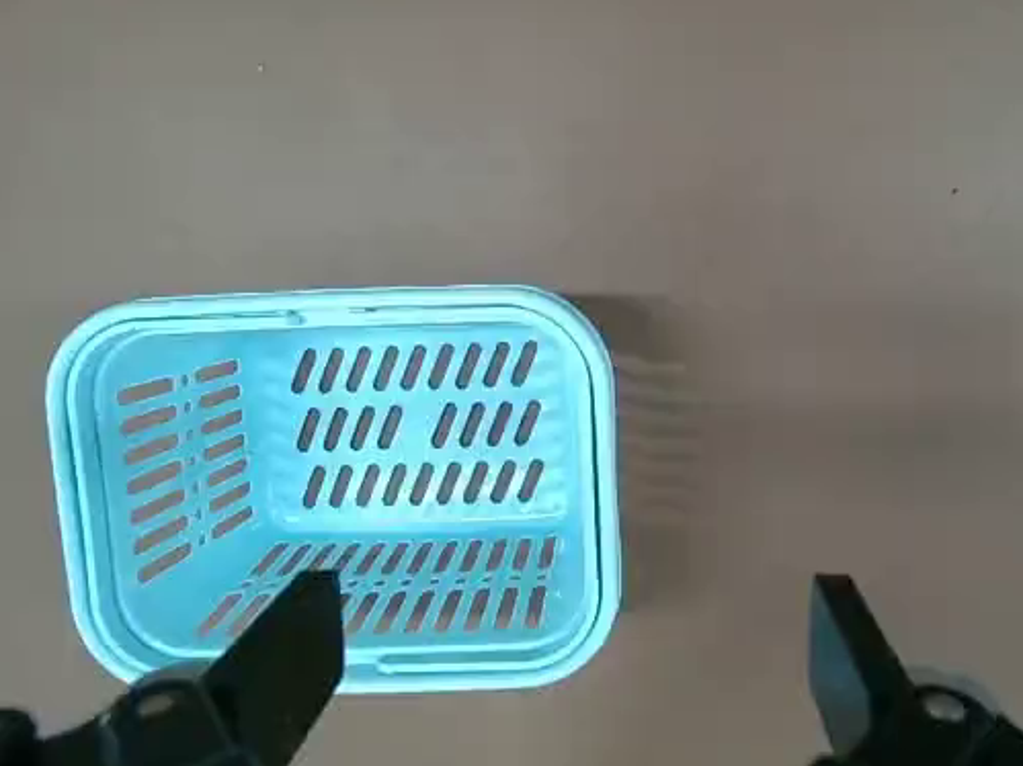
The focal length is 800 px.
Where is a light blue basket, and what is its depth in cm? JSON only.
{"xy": [411, 441], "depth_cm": 63.0}
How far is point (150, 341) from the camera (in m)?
0.49
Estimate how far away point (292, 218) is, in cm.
61.4
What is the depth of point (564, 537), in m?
0.61
